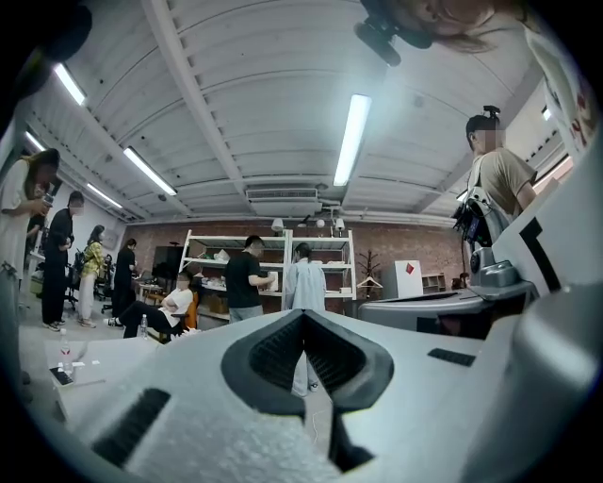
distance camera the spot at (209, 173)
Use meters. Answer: 2.305 meters.
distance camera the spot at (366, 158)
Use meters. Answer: 2.004 meters.
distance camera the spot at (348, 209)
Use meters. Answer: 3.333 meters.
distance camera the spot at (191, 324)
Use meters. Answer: 1.496 meters.
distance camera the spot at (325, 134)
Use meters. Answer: 1.671 meters.
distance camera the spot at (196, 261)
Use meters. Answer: 2.379 meters.
